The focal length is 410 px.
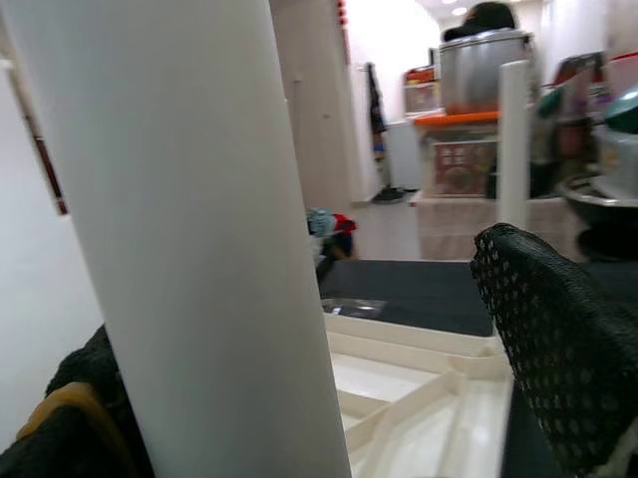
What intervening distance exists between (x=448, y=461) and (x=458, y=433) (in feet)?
0.125

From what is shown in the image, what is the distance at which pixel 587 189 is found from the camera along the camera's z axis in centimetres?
95.1

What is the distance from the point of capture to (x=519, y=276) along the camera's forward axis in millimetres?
78

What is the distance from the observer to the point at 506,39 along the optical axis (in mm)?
1139

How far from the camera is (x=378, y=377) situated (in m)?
0.554

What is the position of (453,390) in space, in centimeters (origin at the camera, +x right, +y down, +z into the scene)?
(16.2, 19.0, 49.1)

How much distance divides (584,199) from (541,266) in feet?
3.353

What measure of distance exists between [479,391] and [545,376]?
0.466m

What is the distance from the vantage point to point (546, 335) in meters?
0.070

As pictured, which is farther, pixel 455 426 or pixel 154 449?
pixel 455 426

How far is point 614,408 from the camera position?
59 millimetres

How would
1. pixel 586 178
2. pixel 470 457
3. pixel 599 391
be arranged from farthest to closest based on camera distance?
pixel 586 178 → pixel 470 457 → pixel 599 391

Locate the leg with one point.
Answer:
(190,249)

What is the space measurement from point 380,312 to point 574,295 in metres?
0.666

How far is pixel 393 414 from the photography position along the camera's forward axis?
18.28 inches

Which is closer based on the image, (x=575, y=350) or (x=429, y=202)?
(x=575, y=350)

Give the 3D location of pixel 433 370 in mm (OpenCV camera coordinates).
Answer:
(150, 180, 535)

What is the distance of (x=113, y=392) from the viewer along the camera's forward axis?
0.063 m
